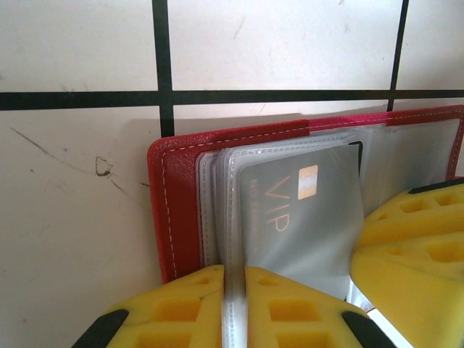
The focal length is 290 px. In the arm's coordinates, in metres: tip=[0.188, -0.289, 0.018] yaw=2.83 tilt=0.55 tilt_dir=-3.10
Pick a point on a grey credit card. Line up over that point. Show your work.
Grey credit card: pixel (304, 225)
Going straight down, the gripper lands at: (234, 279)
Error right in the picture: about 0.027 m
Error up in the picture: about 0.013 m
Picture right, in the arm's axes = (cos(yaw), sin(yaw)) = (cos(2.83), sin(2.83)) = (-0.952, 0.307)
Picture up, in the arm's axes = (-sin(yaw), cos(yaw)) = (-0.307, -0.952)
Move = error right * picture right + error up * picture up = 0.027 * (-0.952, 0.307) + 0.013 * (-0.307, -0.952) = (-0.030, -0.004) m
Goal = tip + move = (0.188, -0.289) + (-0.030, -0.004) = (0.158, -0.293) m
Distance to move = sqrt((-0.030)^2 + (-0.004)^2) = 0.030 m
Lined up before the move (within 0.02 m)? 0.030 >= 0.02, so no
